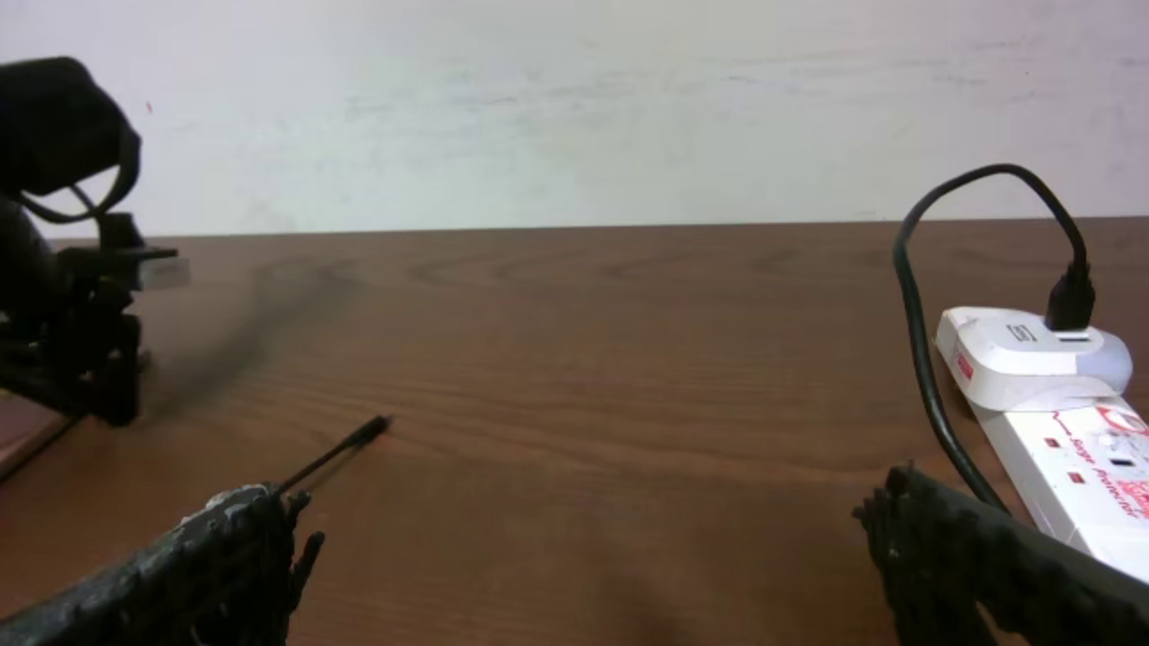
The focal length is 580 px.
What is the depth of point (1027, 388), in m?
0.293
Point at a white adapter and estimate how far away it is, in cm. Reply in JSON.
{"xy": [1038, 377], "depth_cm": 29.0}
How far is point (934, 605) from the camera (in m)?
0.082
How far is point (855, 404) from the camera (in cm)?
34.3
